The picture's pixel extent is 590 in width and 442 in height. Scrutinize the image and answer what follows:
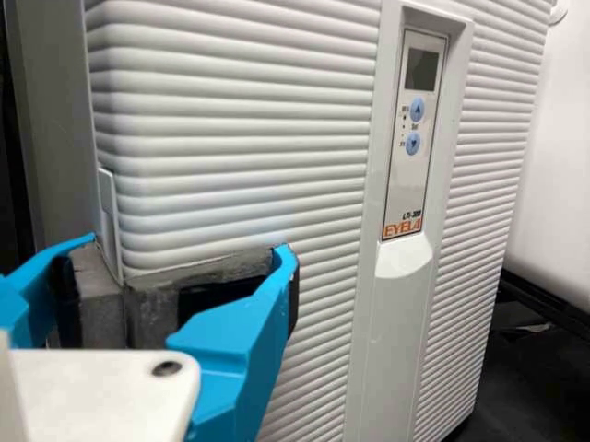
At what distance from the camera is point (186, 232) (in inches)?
6.63

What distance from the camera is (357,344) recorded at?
0.26m

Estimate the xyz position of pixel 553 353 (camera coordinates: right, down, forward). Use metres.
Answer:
(0.361, 0.187, 0.575)

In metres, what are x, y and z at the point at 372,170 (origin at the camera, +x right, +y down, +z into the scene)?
(0.044, -0.026, 0.225)

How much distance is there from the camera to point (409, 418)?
1.057 ft

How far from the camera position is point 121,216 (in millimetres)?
160

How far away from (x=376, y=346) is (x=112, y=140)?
20.0cm

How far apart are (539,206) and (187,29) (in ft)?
1.17

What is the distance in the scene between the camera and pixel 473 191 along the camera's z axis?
303mm

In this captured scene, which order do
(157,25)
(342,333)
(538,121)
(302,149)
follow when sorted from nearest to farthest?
1. (157,25)
2. (302,149)
3. (342,333)
4. (538,121)

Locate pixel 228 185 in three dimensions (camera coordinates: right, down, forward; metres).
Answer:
(-0.027, -0.014, 0.174)

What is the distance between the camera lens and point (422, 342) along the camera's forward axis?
305 mm

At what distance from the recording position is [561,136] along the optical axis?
1.164 ft

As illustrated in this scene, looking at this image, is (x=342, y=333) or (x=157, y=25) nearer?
(x=157, y=25)

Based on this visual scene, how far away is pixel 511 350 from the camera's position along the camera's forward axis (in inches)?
22.22

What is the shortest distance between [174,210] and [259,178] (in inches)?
1.57

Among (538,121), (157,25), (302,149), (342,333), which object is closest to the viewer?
(157,25)

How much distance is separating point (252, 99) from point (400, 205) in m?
0.12

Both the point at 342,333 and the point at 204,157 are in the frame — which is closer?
the point at 204,157

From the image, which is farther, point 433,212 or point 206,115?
point 433,212

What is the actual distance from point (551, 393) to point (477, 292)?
0.807ft

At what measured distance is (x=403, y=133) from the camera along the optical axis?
23.5 centimetres

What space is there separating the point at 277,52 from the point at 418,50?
0.315ft
